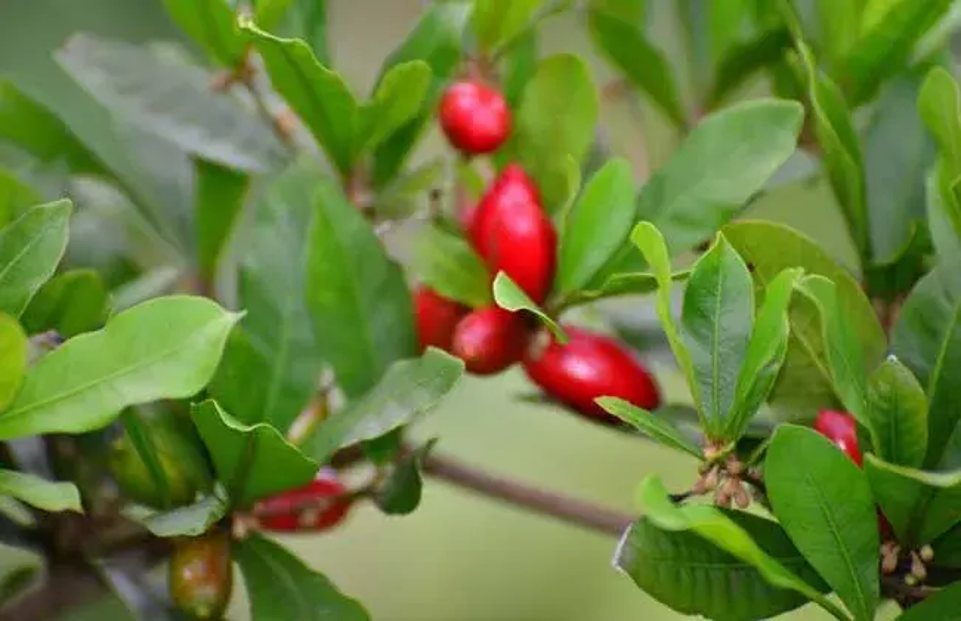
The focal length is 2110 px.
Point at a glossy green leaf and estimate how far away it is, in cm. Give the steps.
Location: (272, 311)
Edges: (260, 420), (290, 169)
Span in pixels = √((290 - 260)² + (420 - 169)²) = 253 px
Physical span ≈ 4.5 cm
Depth = focal length × physical span / span in pixels = 2110 × 4.5 / 253 = 37.5 cm
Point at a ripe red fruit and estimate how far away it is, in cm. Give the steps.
Location: (516, 232)
Edges: (498, 176), (538, 302)
Span in pixels = √((538 - 498)² + (302 - 176)²) = 132 px
Physical span ≈ 2.3 cm
Depth = focal length × physical span / span in pixels = 2110 × 2.3 / 132 = 36.8 cm
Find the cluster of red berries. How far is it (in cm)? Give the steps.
Location: (530, 266)
Edges: (447, 92), (592, 417)
Span in pixels = √((592 - 447)² + (417 - 92)²) = 356 px
Physical span ≈ 6.3 cm
Depth = focal length × physical span / span in pixels = 2110 × 6.3 / 356 = 37.3 cm
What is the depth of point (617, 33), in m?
0.434
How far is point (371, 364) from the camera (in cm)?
37.5
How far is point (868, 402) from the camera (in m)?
0.327
